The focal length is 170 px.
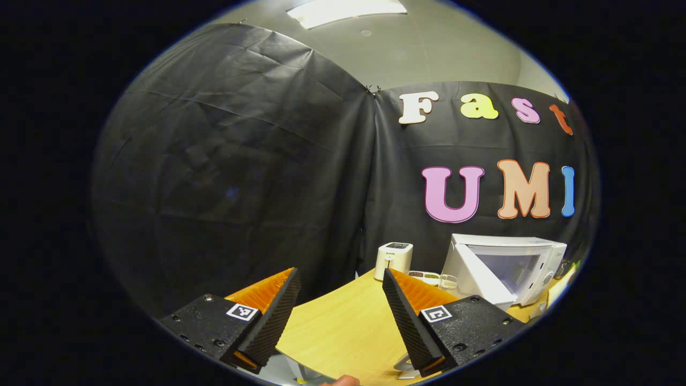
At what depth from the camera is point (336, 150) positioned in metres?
0.755

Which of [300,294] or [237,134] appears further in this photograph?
[300,294]

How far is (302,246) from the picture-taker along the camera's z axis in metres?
0.607

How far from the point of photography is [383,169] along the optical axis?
3.103 feet

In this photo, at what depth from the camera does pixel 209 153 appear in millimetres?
361

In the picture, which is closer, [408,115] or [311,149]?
[311,149]

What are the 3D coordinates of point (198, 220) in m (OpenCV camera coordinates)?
(-0.390, 0.076, 0.339)

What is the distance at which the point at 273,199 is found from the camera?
0.527m

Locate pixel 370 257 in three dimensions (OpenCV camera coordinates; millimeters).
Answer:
(156, 388, 888)

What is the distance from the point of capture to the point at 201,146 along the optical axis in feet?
1.118

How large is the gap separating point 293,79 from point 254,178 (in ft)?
1.687

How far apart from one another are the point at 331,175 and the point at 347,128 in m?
0.315

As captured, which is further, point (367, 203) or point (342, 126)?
point (367, 203)

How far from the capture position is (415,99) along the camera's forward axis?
2.920 feet

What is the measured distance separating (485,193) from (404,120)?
670mm

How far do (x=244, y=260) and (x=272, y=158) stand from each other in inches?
15.21

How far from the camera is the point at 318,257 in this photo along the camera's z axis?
25.88 inches

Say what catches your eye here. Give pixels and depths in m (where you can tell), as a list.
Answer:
- table [343,332]
- microwave oven [509,268]
- small white appliance [394,258]: 0.597 m
